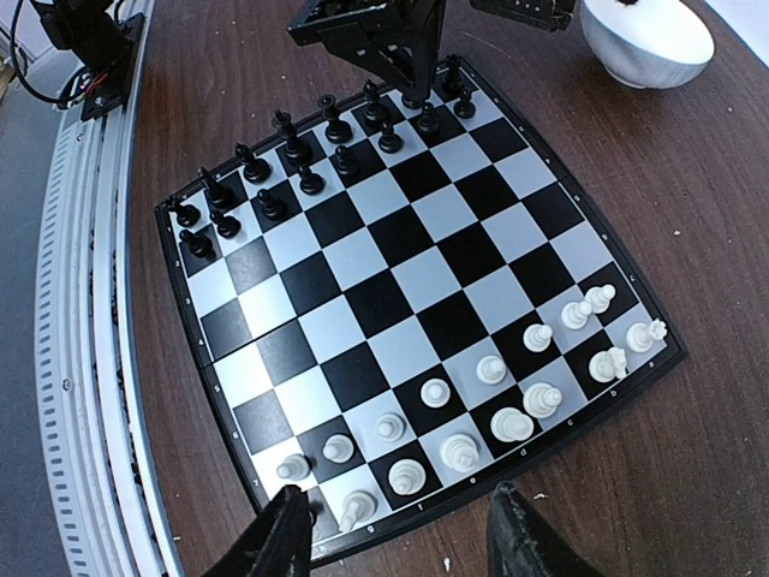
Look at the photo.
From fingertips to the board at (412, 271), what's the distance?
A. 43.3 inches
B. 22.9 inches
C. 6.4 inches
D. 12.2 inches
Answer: C
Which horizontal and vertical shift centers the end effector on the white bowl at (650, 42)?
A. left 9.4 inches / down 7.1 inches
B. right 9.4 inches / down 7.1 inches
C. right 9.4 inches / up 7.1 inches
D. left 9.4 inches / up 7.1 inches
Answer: C
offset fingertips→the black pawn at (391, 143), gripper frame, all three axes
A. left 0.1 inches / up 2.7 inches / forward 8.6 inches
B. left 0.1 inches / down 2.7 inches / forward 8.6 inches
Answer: A
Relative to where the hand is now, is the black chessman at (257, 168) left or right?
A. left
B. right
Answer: A
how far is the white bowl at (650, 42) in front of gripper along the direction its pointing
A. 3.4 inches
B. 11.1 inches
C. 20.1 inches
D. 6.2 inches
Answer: B
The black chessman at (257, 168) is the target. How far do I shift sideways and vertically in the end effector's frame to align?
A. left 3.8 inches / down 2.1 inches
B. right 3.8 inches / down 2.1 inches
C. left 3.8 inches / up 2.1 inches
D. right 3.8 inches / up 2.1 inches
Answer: C
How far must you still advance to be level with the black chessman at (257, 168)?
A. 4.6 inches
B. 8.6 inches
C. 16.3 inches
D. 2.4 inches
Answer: B
